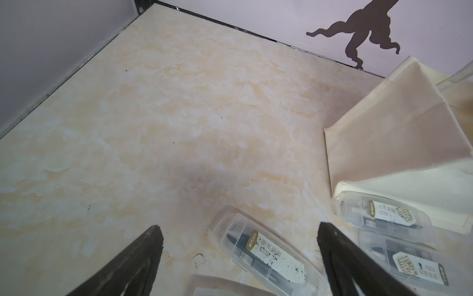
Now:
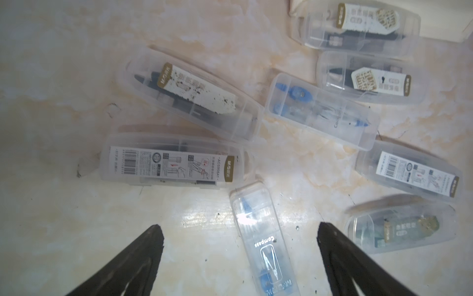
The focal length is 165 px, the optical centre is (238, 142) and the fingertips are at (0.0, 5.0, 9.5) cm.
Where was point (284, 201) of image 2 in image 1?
out of view
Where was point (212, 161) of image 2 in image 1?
out of view
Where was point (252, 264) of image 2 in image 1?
out of view
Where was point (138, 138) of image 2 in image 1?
out of view
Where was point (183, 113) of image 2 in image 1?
[259, 275]
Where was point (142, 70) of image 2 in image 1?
[233, 231]
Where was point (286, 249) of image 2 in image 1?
out of view
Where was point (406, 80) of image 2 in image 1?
[440, 269]
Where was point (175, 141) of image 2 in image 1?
out of view
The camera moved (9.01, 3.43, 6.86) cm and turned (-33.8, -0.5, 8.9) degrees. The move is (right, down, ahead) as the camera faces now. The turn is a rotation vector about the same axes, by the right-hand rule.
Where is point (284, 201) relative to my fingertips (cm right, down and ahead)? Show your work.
In image 1: out of view, so can't triangulate
Depth by eye ~ 18.6 cm
Right of the camera ~ 5.2 cm
Down from the camera ~ 6.2 cm
From the fingertips = (right, down, depth) - fingertips = (5.2, 6.2, 18.6) - (0.0, 5.0, 9.5) = (5.2, 1.2, 9.1) cm
Between the fingers? no
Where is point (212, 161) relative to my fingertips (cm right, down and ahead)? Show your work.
In image 1: out of view, so can't triangulate
Depth by eye ~ 15.7 cm
Right of the camera = (x - centre x) * depth / focal length = (212 - 238) * 15.7 / 165 = -2.5 cm
Down from the camera = (y - centre y) * depth / focal length = (161 - 142) * 15.7 / 165 = 1.8 cm
From the fingertips = (right, down, depth) - fingertips = (-2.5, 1.8, 15.7) - (0.0, 5.0, 9.5) = (-2.5, -3.2, 6.2) cm
Between the fingers? no
